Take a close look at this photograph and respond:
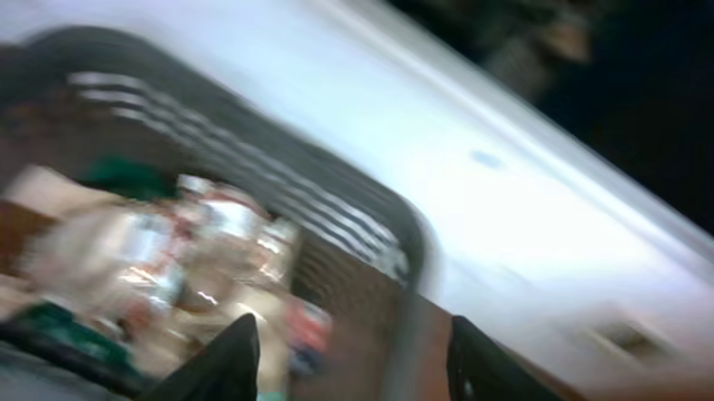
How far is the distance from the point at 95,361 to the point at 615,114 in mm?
651

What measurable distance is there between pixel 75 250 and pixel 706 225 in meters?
0.74

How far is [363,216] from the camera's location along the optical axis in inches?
17.28

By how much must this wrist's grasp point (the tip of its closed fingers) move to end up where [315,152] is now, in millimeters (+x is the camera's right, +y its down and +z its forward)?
(-43, -88, 316)

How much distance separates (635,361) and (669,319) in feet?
0.47

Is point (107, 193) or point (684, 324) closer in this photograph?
point (107, 193)

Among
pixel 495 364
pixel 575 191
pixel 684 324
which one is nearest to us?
pixel 495 364

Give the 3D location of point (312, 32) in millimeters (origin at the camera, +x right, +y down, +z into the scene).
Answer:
(-46, -189, 409)

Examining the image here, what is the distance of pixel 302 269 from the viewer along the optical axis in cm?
52.3

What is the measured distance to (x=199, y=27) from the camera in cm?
45.4

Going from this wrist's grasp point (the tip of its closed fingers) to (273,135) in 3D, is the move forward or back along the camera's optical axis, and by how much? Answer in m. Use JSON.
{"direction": "forward", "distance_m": 0.307}

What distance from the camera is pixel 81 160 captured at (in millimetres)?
414

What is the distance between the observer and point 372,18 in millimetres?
390

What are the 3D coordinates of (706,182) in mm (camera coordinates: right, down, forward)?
(426, -21, 433)

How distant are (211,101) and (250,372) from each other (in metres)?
0.37

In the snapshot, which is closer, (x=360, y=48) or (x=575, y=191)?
(x=360, y=48)

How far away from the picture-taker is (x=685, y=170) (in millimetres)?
432

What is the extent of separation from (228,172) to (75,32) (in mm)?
202

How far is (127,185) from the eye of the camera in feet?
1.42

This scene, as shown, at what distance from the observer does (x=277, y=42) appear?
432 mm

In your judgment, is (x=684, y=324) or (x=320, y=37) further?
(x=684, y=324)

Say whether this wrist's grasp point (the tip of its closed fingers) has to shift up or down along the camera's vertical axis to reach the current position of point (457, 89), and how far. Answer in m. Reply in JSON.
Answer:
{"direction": "up", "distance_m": 0.157}

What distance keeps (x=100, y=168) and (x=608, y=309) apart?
736 millimetres

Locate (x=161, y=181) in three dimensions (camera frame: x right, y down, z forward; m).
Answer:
(-0.240, -0.023, 0.450)

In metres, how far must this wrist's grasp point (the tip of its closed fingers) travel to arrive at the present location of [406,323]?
0.27

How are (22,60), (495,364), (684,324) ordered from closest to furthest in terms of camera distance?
1. (495,364)
2. (22,60)
3. (684,324)

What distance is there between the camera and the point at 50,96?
351mm
